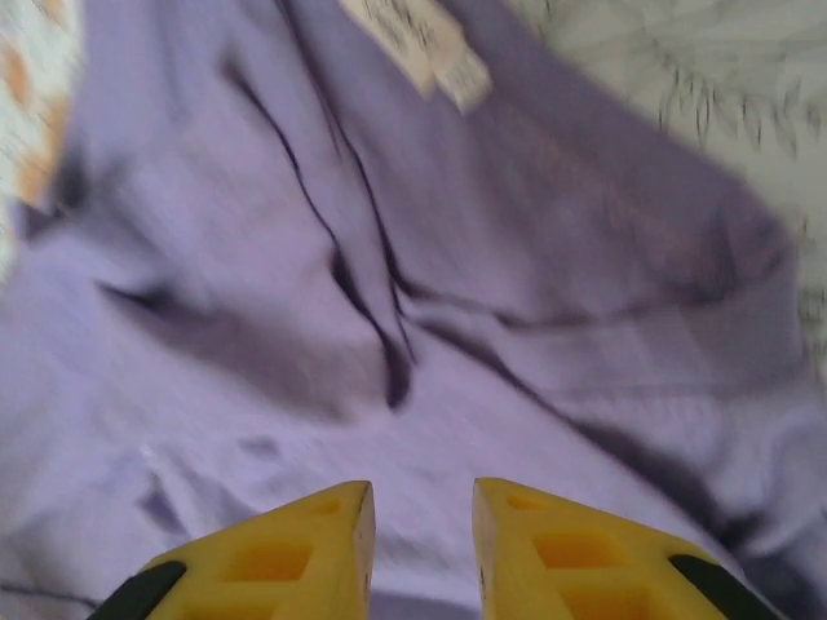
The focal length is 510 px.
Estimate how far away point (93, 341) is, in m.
0.246
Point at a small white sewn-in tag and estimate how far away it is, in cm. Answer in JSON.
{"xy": [463, 80], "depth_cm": 12.3}
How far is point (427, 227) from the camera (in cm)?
13.9
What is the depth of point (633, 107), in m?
0.107
